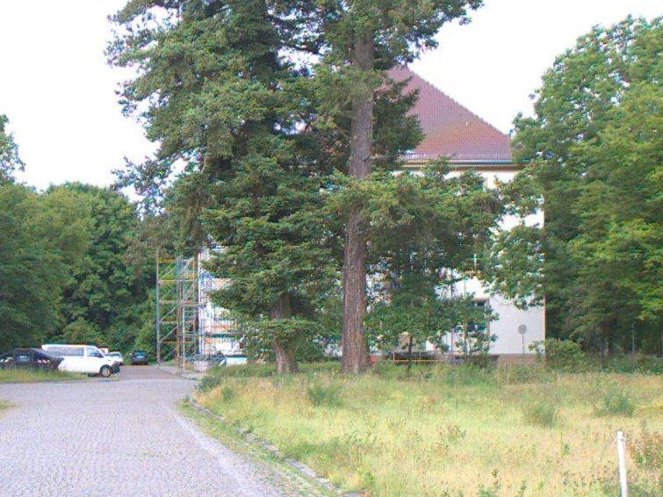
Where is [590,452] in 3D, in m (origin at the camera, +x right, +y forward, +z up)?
(3.54, 19.90, -2.69)

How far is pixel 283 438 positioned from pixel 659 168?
119 feet

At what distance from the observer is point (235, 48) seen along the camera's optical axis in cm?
5044

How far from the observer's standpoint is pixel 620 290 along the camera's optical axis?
5621 cm

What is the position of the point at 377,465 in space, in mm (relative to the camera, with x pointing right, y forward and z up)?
(539, 16873, -2460)

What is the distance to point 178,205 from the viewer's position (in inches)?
1947

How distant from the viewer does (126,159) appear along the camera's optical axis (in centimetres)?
5418

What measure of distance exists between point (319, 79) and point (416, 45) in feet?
18.2

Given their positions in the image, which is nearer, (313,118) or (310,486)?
(310,486)

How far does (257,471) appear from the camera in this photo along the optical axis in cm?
1856

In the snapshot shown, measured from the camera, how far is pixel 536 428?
2508cm

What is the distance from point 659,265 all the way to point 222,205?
1837 centimetres

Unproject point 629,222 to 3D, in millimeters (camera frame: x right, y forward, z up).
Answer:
(11682, 57886, 942)

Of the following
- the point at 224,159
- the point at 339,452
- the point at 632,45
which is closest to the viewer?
the point at 339,452

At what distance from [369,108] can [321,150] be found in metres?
3.88

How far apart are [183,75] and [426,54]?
8.45m

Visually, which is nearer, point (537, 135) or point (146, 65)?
point (146, 65)

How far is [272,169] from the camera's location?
48.7 meters

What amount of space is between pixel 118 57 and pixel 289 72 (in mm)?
6547

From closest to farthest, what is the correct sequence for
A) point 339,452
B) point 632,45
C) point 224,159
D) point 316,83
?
point 339,452
point 316,83
point 224,159
point 632,45

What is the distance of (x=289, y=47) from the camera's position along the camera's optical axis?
5030 centimetres

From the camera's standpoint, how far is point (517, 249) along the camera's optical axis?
78603 mm
